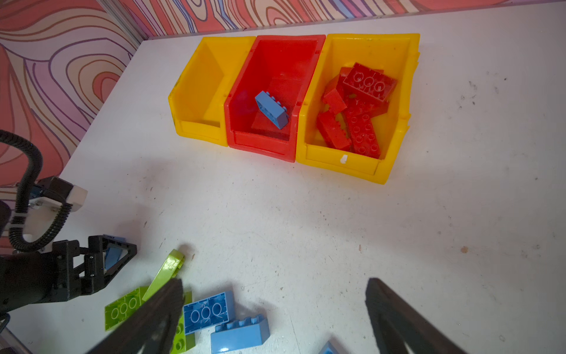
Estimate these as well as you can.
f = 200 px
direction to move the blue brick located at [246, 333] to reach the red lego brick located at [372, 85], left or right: right
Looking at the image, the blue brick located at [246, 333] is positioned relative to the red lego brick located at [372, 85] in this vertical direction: down.
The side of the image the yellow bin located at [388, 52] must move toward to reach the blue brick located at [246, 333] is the left.
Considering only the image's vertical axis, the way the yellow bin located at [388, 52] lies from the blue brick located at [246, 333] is up.
